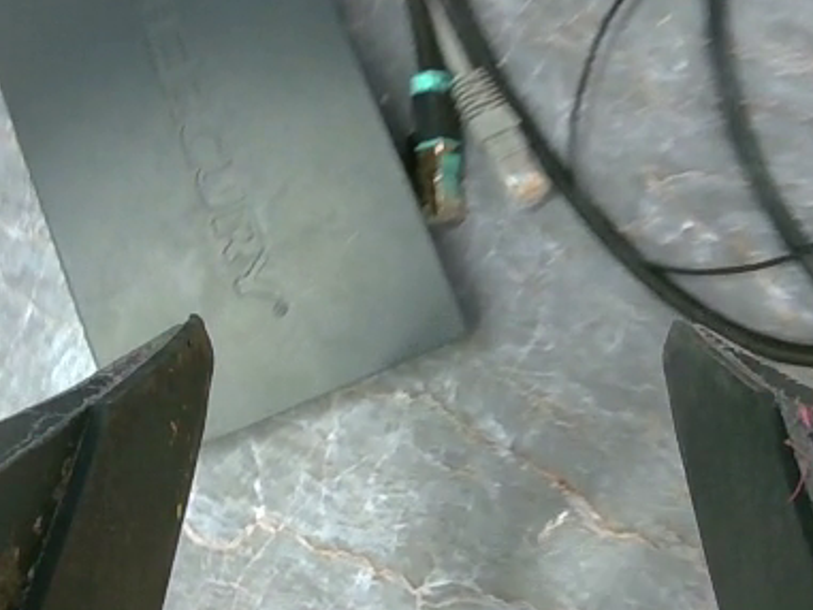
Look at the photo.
Going to the switch and then back again, does the gripper move rightward first, in the camera's view?
=> No
If the pale connector seen at column 511, row 158 tows the switch behind it, which way is the pair heading in the image, left or right?
=> Right
